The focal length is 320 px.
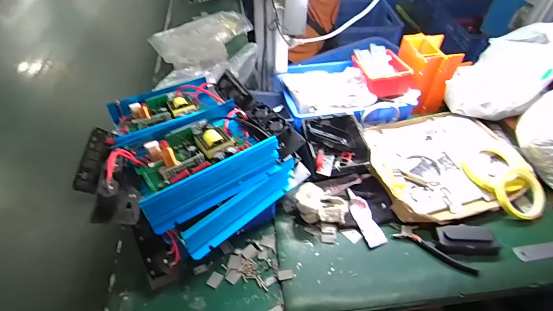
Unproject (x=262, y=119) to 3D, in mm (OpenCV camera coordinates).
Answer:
(-25, -62, 561)

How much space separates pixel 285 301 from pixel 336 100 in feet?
1.41

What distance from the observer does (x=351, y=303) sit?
1.664ft

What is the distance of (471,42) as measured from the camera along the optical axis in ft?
6.54

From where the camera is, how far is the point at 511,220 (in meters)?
0.59

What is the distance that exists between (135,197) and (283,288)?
0.27 meters

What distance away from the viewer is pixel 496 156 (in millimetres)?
652

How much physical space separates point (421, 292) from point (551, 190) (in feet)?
1.09

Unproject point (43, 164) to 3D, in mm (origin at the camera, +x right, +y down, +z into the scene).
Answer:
(-602, 22, 832)

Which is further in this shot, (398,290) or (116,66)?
(116,66)

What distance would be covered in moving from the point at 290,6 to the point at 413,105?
0.35m

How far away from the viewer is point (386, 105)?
0.71 metres

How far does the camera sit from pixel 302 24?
66.9 cm

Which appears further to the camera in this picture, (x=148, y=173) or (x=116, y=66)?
(x=116, y=66)

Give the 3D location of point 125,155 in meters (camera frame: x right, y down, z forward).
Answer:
(-0.220, 0.000, 0.471)

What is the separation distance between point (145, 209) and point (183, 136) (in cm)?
14.4

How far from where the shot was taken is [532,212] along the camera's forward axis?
591 mm

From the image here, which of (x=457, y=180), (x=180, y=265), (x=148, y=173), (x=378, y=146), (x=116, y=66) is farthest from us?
(x=116, y=66)

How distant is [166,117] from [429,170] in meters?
0.54

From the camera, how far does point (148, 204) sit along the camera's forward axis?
426 mm

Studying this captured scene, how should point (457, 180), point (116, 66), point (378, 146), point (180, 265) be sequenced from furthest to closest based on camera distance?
point (116, 66) > point (378, 146) > point (457, 180) > point (180, 265)

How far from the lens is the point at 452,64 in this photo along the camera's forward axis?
0.70m

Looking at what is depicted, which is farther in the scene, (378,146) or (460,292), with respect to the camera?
(378,146)
